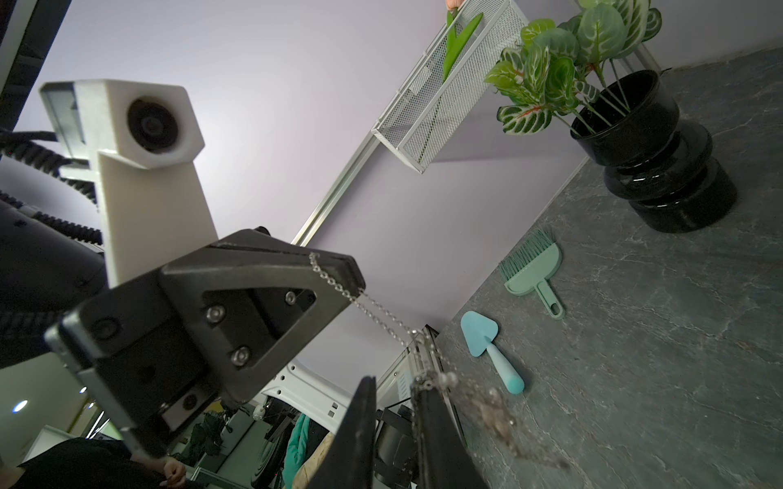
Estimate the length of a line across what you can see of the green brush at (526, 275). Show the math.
True size ~ 9.9 cm
Endpoints: (503, 276), (554, 274)
Size in pixels = sqrt((554 - 503)**2 + (276 - 274)**2) = 51 px
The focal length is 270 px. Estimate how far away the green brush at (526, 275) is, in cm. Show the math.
Depth = focal length * true size / size in pixels = 270 * 9.9 / 51 = 52.4 cm
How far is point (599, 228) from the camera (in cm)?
45.5
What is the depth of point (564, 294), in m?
0.439
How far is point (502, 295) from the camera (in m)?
0.552
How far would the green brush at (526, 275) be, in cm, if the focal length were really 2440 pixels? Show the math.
Depth = focal length * true size / size in pixels = 2440 * 9.9 / 51 = 473.6 cm
